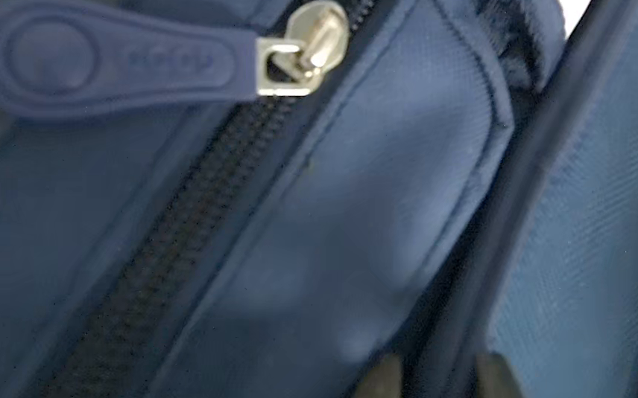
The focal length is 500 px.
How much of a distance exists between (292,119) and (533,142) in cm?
5.6

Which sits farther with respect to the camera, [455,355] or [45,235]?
[455,355]

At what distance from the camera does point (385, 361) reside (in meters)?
0.093

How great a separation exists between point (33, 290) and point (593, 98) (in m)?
0.106

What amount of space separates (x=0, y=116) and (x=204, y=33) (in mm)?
23

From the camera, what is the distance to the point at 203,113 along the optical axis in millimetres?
72

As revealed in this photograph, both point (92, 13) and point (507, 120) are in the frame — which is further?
point (507, 120)

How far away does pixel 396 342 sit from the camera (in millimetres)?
95

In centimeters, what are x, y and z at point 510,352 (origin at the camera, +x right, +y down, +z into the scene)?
(3.9, 2.9, 10.1)

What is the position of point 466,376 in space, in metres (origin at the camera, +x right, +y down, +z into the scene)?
(0.027, 0.029, 0.092)

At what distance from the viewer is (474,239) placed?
0.326ft

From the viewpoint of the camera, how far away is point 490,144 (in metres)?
0.096

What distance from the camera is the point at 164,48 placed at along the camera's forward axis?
0.066 meters

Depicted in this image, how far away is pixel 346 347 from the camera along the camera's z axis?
0.089 metres

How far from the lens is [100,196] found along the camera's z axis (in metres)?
0.070

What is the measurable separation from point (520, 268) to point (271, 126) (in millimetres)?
56

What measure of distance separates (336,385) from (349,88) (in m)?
0.046

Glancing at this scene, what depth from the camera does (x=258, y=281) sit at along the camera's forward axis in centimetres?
7.9

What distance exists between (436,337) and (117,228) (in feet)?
0.190

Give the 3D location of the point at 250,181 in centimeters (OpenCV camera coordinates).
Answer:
(-0.9, -0.3, 7.6)

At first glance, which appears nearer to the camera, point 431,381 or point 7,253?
point 7,253
